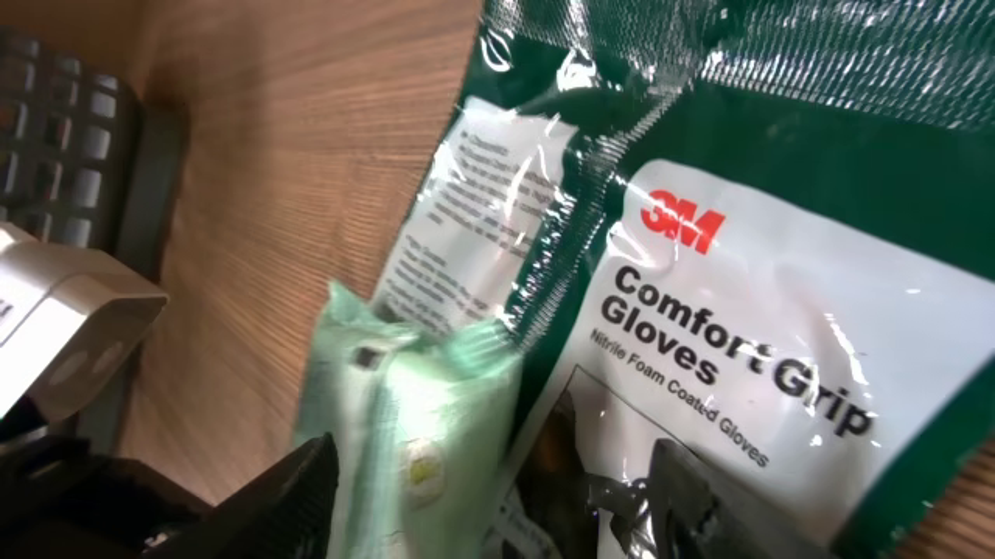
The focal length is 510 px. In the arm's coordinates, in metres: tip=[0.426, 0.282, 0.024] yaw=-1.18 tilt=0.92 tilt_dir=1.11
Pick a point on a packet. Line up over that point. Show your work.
Packet: pixel (409, 395)
Where the gripper would land: (552, 453)
Gap right in the picture ≈ -0.021 m
Gap up in the picture ≈ 0.013 m
Picture right, in the arm's axes = (cos(yaw), sin(yaw)) = (cos(-1.18), sin(-1.18)) = (0.381, -0.925)
Picture up, in the arm's axes = (-sin(yaw), cos(yaw)) = (0.925, 0.381)
Move = gap right * picture right + gap up * picture up = -0.021 * (0.381, -0.925) + 0.013 * (0.925, 0.381) = (0.004, 0.024) m
New position = tip + move = (0.426, 0.282) + (0.004, 0.024) = (0.430, 0.306) m
Length of the move = sqrt(0.004^2 + 0.024^2) = 0.024 m
Lined up already (within 0.02 m)? 0.024 >= 0.02, so no
